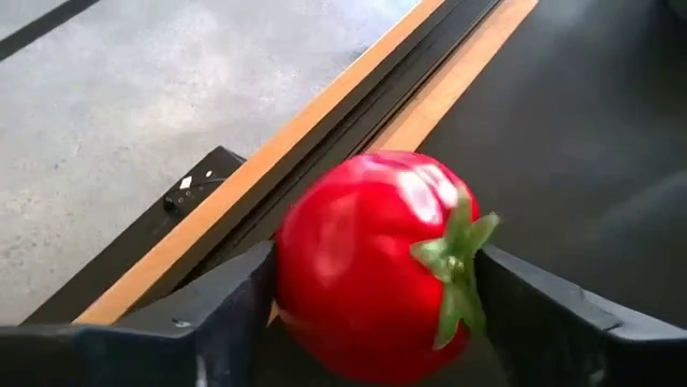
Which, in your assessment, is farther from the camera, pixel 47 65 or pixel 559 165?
pixel 47 65

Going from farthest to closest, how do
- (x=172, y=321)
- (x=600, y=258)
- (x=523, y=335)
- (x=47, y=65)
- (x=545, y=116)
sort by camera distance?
(x=47, y=65) → (x=545, y=116) → (x=600, y=258) → (x=523, y=335) → (x=172, y=321)

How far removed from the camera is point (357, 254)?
7.4 cm

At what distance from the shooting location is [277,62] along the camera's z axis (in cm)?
113.1

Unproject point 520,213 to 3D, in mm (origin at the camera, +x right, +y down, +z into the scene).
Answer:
(74, 7, 148)

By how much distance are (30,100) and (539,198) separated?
4.369 feet

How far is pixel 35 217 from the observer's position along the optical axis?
874 mm

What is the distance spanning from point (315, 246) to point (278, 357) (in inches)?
2.54

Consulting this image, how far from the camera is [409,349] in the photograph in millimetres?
76

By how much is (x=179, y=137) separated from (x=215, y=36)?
389 millimetres

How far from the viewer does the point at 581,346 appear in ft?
0.20

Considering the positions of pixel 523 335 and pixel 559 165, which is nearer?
pixel 523 335

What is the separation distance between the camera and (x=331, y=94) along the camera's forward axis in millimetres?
151

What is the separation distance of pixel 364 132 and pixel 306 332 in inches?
3.63

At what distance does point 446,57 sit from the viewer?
6.71 inches

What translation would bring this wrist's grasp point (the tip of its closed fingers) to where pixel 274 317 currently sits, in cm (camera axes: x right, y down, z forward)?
(-3.6, 2.4, 1.4)

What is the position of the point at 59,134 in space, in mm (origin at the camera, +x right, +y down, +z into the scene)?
(-799, -174, 957)

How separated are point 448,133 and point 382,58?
0.149 feet

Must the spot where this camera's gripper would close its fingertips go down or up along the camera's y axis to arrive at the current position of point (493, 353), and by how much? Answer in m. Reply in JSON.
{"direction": "down", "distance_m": 0.039}

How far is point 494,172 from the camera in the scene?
153 millimetres

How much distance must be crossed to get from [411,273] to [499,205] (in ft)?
0.30

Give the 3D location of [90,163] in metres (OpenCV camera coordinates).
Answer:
(-0.697, -0.091, 0.937)

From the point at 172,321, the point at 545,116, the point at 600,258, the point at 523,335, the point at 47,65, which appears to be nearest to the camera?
the point at 172,321

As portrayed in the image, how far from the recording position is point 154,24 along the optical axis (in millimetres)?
1131

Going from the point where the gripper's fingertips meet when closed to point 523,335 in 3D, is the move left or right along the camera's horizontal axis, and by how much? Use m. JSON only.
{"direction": "right", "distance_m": 0.031}

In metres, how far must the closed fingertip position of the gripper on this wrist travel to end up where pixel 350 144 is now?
0.06

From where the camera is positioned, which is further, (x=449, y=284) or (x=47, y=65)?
(x=47, y=65)
